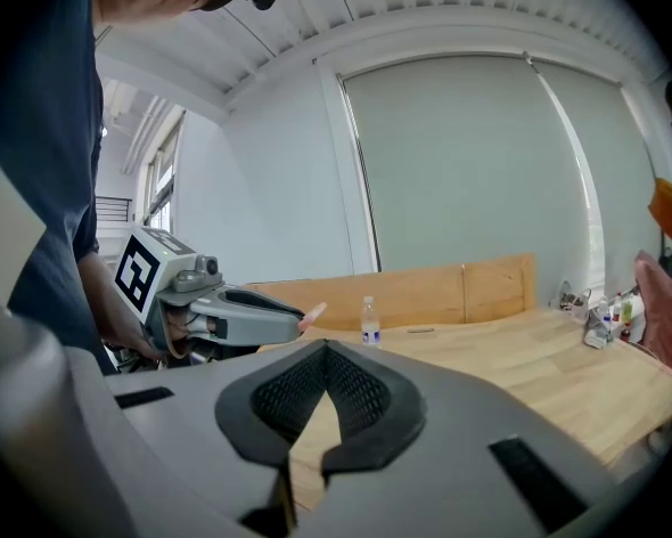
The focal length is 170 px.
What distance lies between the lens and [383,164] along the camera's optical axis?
949mm

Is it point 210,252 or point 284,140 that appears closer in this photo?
point 284,140

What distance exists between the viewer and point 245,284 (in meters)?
1.180

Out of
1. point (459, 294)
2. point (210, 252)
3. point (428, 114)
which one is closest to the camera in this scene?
point (459, 294)

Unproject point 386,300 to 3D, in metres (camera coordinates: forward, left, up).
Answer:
(0.827, -0.249, -0.155)

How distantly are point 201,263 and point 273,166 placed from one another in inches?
47.29

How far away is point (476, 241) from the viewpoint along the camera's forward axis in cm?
83.6

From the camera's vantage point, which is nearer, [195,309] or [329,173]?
[195,309]

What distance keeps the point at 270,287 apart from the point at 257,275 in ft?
0.745

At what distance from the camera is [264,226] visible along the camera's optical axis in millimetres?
1146

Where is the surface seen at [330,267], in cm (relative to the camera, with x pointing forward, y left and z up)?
(100.3, 3.0, 1.0)

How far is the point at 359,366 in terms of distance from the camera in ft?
0.257

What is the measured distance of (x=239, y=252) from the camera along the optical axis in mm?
1265

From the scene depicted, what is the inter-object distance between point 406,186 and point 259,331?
1.075 m

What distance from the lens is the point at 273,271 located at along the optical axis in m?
1.155

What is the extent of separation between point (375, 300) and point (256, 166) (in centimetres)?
127.0

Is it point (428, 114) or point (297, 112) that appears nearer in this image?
point (428, 114)

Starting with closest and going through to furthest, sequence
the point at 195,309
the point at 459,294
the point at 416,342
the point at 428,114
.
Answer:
the point at 195,309, the point at 416,342, the point at 459,294, the point at 428,114

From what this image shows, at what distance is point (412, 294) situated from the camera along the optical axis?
2.570 ft

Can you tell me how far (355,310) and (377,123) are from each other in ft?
3.954

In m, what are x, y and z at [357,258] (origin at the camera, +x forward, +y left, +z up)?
(0.920, -0.114, 0.058)

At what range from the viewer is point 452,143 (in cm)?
79.6

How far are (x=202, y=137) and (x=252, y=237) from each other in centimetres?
163.2
